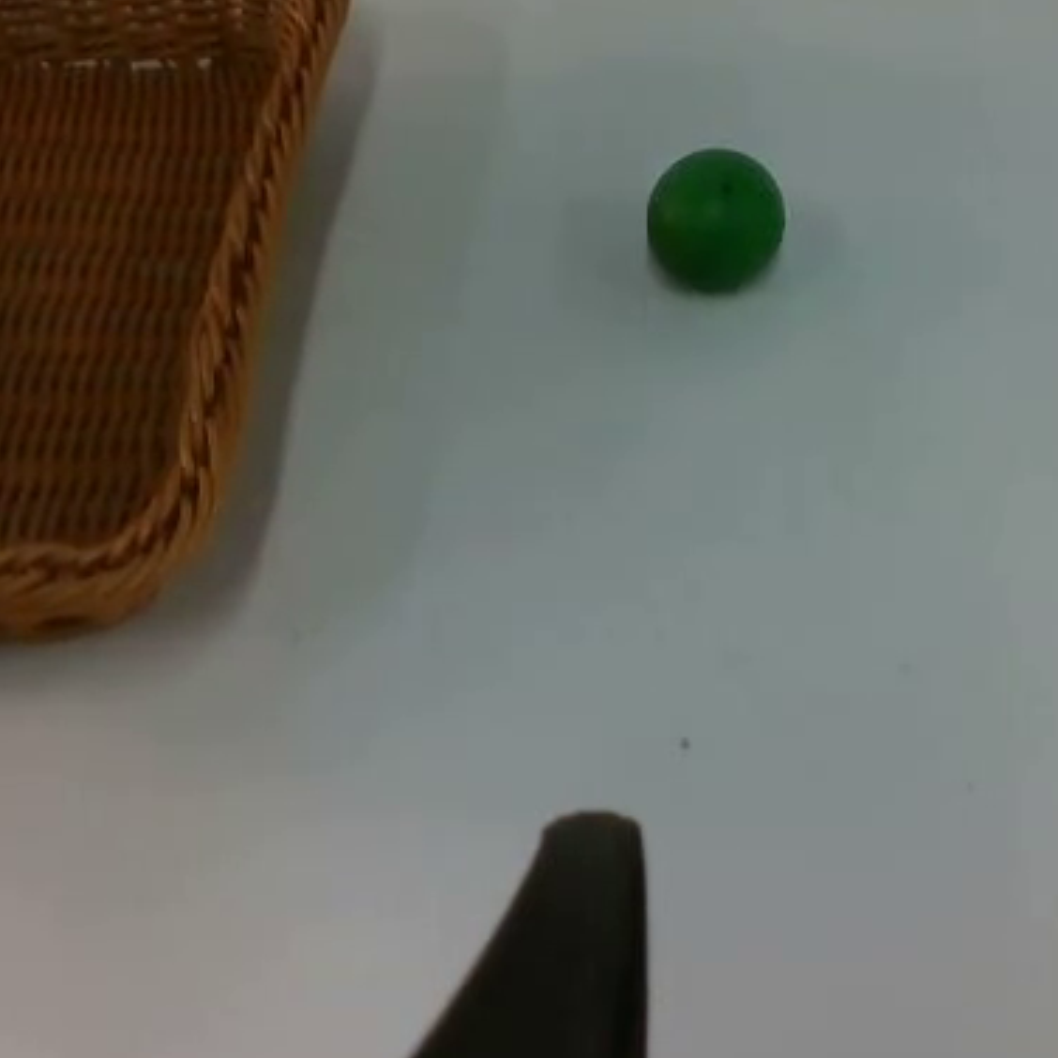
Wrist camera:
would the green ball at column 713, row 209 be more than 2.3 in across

No

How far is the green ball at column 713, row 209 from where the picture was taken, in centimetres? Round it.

53 cm

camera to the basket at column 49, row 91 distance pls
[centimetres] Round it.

61 cm

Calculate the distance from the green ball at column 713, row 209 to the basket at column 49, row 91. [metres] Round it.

0.25 m

